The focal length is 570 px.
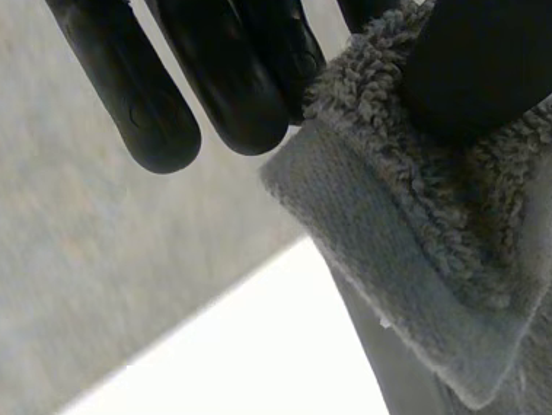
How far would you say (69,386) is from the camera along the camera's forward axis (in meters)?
0.700

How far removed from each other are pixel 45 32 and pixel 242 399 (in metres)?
0.437

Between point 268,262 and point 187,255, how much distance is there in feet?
0.343

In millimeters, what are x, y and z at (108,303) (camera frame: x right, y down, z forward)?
(-196, 112, 699)

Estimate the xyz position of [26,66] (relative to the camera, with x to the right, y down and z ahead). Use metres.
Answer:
(-0.270, -0.154, 0.628)

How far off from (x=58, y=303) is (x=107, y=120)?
0.217 metres

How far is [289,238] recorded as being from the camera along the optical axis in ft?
2.488

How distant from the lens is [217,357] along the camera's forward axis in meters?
0.602

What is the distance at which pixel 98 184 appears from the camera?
672mm

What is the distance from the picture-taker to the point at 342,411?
43.0 cm

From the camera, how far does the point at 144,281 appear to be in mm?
709

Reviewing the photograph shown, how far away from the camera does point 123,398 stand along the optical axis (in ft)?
2.100

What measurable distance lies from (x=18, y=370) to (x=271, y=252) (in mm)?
320

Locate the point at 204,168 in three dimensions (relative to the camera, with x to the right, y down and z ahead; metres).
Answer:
(-0.087, -0.049, 0.709)

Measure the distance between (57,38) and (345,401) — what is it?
19.04 inches

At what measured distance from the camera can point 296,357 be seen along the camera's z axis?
20.53 inches

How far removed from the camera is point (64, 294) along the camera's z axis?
0.681 m

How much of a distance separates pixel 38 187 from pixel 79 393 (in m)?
0.249
